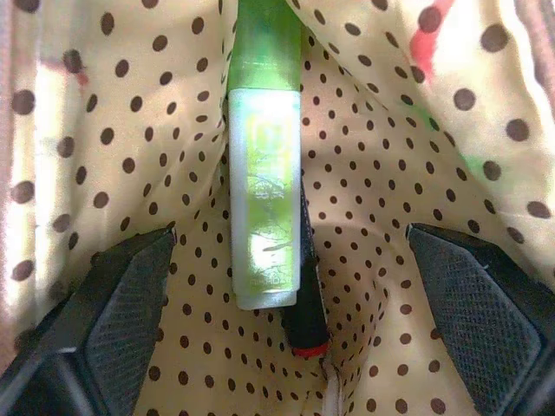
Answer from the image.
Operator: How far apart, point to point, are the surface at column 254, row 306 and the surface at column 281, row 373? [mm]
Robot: Around 35 mm.
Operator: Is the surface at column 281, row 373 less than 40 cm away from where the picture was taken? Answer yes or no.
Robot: Yes.
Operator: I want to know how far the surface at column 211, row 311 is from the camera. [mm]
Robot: Around 126 mm.
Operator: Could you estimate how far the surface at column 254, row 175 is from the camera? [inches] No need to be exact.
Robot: Around 5 in.
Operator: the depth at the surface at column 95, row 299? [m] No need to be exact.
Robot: Around 0.06 m.
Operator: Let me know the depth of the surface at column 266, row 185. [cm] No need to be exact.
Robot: Around 13 cm.
